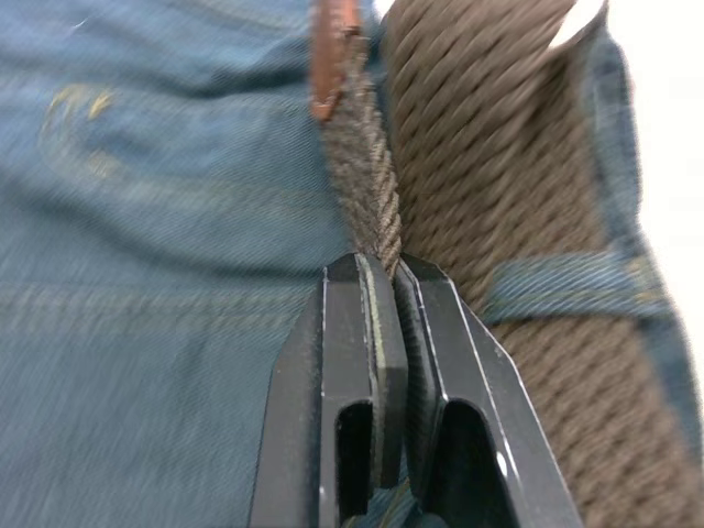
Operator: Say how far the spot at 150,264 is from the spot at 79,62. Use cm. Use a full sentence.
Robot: The actual distance between the spot at 150,264 and the spot at 79,62 is close to 12.4 centimetres.
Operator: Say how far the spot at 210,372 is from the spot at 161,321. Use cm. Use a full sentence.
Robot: The actual distance between the spot at 210,372 and the spot at 161,321 is close to 2.2 centimetres.
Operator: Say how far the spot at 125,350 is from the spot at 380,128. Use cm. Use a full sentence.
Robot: The actual distance between the spot at 125,350 and the spot at 380,128 is close to 9.4 centimetres.
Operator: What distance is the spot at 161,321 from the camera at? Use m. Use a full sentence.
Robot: The spot at 161,321 has a depth from the camera of 0.127 metres.
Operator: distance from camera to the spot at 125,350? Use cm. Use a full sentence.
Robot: The distance between the lens and the spot at 125,350 is 12.2 centimetres.
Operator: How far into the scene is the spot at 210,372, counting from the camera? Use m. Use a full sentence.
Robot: From where the picture was taken, the spot at 210,372 is about 0.122 metres away.
